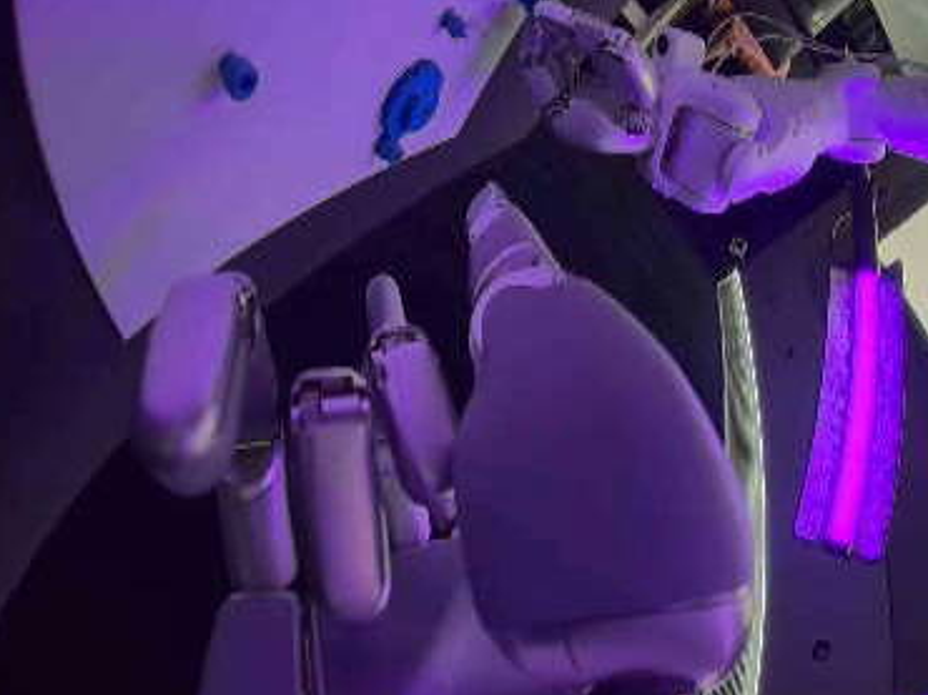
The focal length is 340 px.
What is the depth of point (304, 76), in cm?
14.3
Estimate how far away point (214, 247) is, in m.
0.171
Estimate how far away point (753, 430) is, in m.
1.441
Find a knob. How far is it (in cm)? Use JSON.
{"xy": [410, 106], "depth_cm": 23.9}
